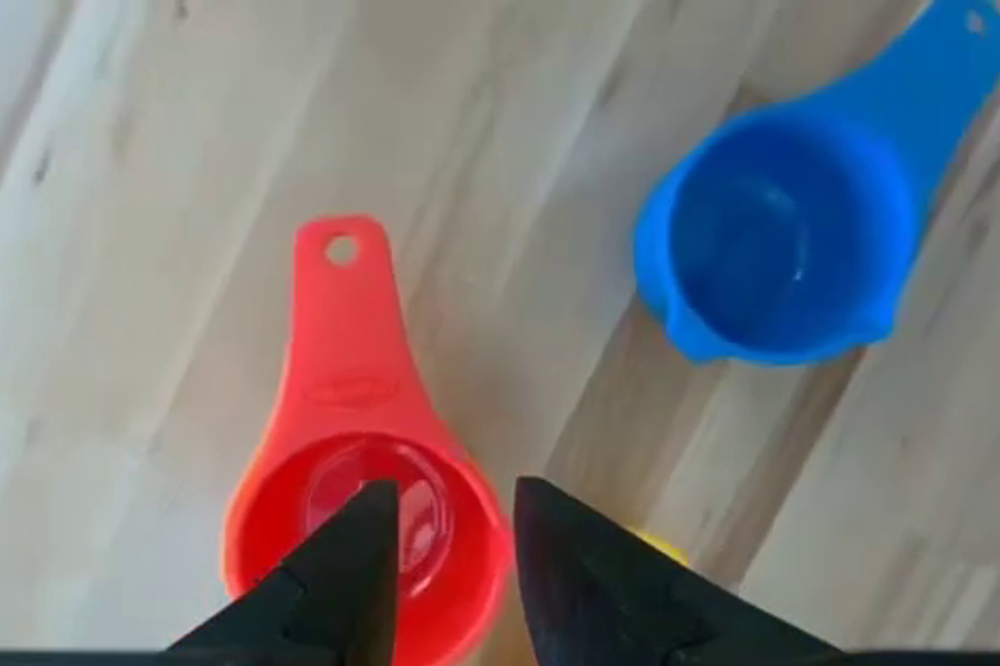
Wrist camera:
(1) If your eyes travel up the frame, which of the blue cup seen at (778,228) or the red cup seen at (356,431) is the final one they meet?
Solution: the blue cup
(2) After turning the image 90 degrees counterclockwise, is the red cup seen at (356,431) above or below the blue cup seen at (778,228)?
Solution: below
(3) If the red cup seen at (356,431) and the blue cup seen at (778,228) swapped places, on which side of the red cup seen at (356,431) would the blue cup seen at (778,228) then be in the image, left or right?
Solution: left
